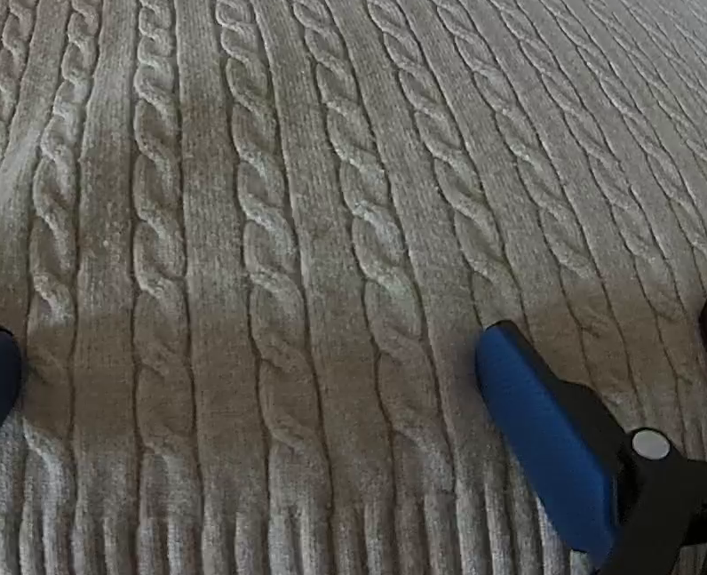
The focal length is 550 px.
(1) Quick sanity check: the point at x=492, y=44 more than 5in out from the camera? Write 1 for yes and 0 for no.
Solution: 1
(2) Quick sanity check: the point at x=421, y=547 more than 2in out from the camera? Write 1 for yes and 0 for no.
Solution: 1
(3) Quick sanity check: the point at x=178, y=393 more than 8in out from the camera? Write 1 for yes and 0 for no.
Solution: 0
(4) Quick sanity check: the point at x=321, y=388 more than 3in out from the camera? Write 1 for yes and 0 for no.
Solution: 1
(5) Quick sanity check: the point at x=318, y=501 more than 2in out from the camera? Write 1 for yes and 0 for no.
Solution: 1
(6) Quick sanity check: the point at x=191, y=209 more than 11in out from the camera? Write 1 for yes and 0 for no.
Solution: 0
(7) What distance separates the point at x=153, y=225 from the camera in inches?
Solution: 4.7in.
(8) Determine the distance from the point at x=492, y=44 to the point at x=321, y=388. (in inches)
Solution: 5.1in.
